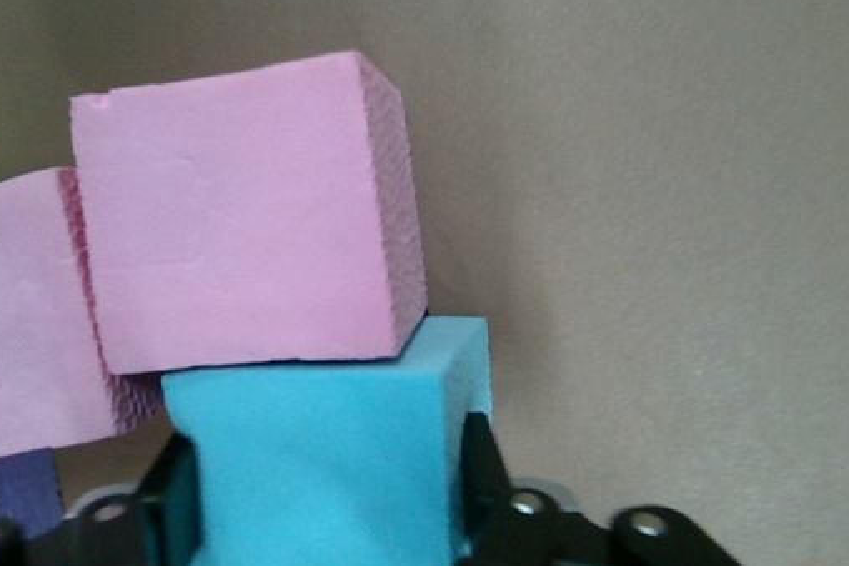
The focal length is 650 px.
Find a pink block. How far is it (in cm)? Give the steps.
Location: (250, 195)
Opposite edges: (231, 75), (270, 358)
Apparent size = sqrt((270 - 231)^2 + (358 - 75)^2) = 286 px
Actual size: about 5.6 cm
Depth = focal length * actual size / apparent size = 650 * 5.6 / 286 = 12.7 cm
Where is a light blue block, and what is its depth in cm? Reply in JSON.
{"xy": [328, 460], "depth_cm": 12.1}
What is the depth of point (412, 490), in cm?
11.9
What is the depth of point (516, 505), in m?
0.113
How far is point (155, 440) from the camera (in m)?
0.197
